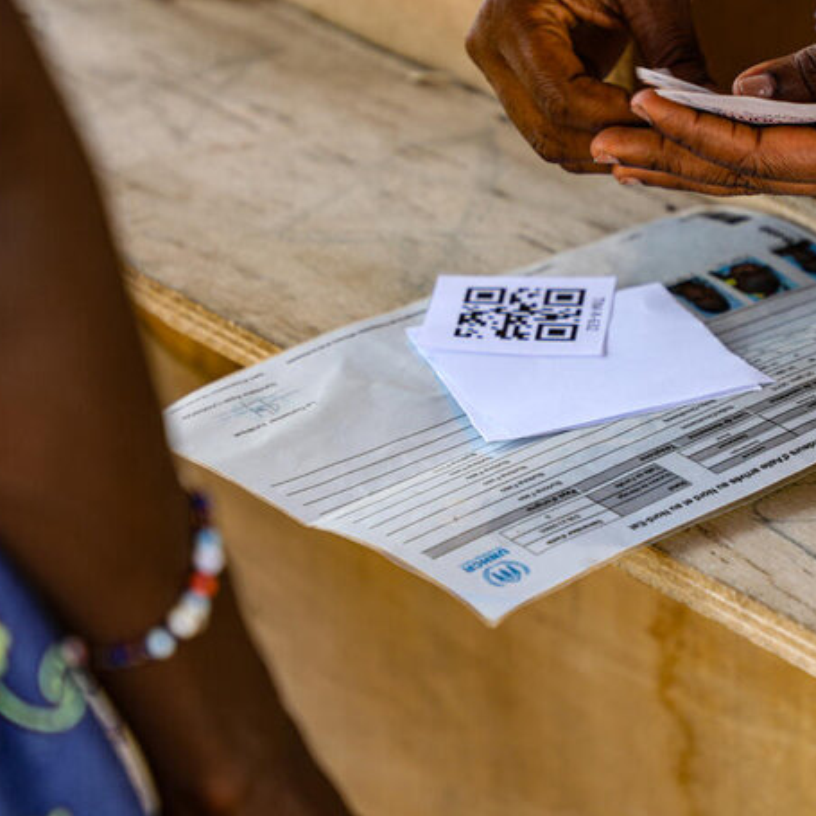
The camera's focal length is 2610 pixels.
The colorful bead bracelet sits 31.0 inches from the camera.
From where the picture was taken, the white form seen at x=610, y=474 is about 38.9 inches away.
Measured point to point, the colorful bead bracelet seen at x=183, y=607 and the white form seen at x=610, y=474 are 9.6 inches apart.
